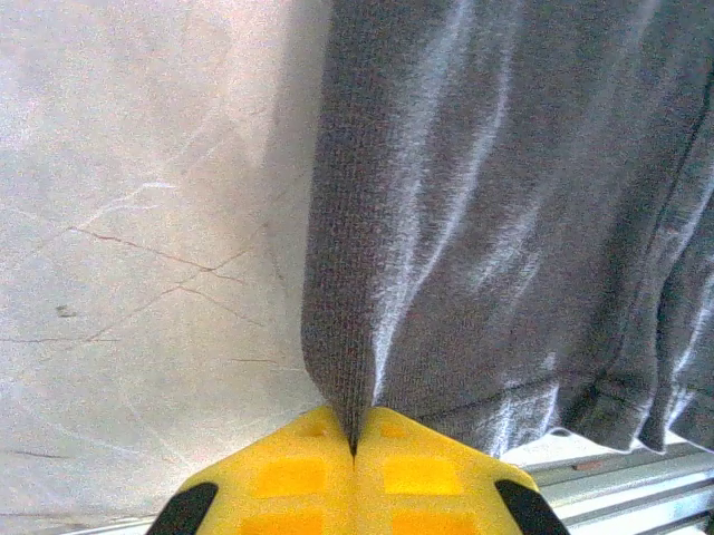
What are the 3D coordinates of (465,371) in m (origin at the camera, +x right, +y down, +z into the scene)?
(0.033, 0.030, 0.126)

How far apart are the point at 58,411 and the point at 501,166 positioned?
11.0cm

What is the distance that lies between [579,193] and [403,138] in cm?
6.7

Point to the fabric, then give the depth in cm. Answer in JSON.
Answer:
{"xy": [446, 224], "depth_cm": 10.3}

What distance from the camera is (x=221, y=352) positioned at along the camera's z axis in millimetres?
94

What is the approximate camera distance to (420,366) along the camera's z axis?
4.58 inches

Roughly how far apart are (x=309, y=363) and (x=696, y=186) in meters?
0.135

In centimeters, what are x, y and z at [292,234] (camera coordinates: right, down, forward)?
(-1.2, -0.7, 9.1)

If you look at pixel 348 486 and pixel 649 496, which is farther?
pixel 649 496

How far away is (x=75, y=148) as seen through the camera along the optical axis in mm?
70

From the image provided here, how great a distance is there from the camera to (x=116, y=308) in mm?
82

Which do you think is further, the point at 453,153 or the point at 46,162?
the point at 453,153

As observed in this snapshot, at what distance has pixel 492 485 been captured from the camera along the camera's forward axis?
0.061m

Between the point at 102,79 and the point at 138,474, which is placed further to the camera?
the point at 138,474

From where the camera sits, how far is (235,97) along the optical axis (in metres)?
0.077

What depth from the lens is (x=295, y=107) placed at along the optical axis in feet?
0.267

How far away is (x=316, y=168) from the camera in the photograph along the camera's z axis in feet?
0.284
